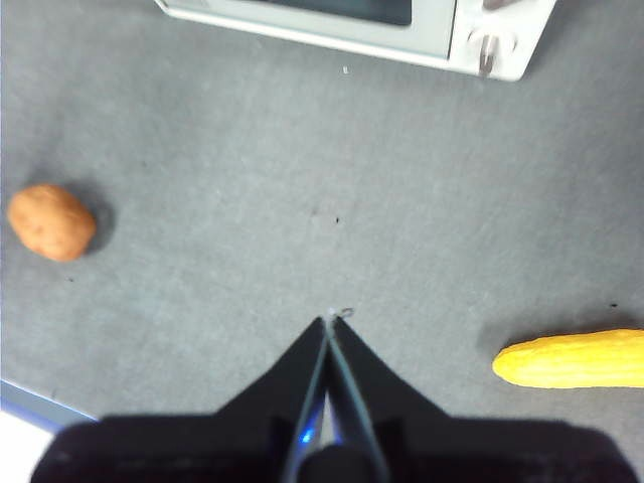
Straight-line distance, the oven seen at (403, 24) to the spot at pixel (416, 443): 38.7 centimetres.
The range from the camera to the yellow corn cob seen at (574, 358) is 34.6 centimetres.
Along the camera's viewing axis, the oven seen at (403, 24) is 37.9 centimetres out.
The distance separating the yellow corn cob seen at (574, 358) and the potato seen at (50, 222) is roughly 46.4 centimetres.
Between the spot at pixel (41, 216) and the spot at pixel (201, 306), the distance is 16.8 centimetres.
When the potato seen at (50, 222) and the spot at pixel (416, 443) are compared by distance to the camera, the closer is the spot at pixel (416, 443).
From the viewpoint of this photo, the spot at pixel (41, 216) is 42.4 centimetres away.
